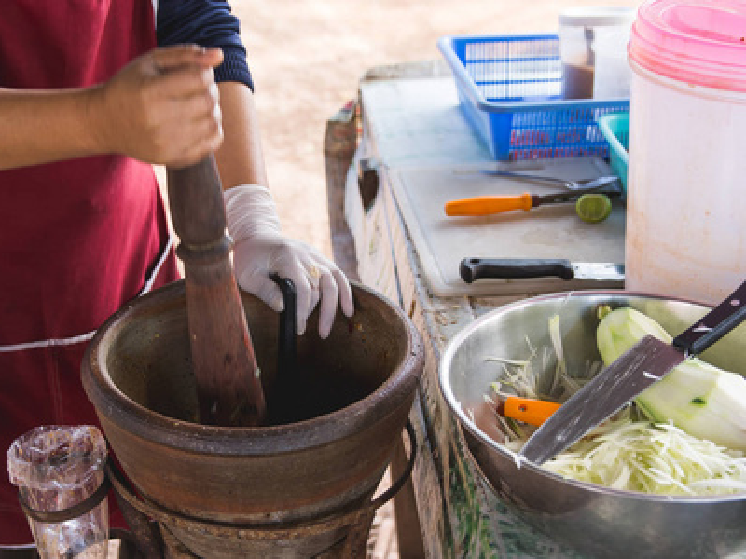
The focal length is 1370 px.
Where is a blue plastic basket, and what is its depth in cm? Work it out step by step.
Pixel: (523, 97)
Endpoints: (441, 40), (607, 155)
Apparent span = sqrt((607 - 441)^2 + (155 - 40)^2) = 202 px
True span: about 27.0 cm
Distance = focal length * true span / apparent span = 1370 * 27.0 / 202 = 183.1 cm
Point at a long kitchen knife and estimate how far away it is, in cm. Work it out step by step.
Pixel: (539, 269)
Endpoints: (461, 269), (623, 271)
Apparent span = sqrt((623 - 461)^2 + (271 - 269)^2) = 162 px
True span: about 17.1 cm
Distance = focal length * true span / apparent span = 1370 * 17.1 / 162 = 144.6 cm
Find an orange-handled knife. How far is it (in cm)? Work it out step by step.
Pixel: (521, 202)
Endpoints: (446, 209), (621, 189)
Apparent span = sqrt((621 - 446)^2 + (209 - 189)^2) = 176 px
True span: about 20.8 cm
Distance = focal length * true span / apparent span = 1370 * 20.8 / 176 = 161.9 cm
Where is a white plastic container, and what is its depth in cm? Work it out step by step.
Pixel: (595, 51)
Endpoints: (594, 95), (597, 8)
Apparent span = sqrt((597 - 594)^2 + (95 - 8)^2) = 87 px
True span: about 11.4 cm
Distance = focal length * true span / apparent span = 1370 * 11.4 / 87 = 179.5 cm
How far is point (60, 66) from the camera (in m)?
1.44
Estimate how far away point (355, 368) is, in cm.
134.4
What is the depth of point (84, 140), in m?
1.18
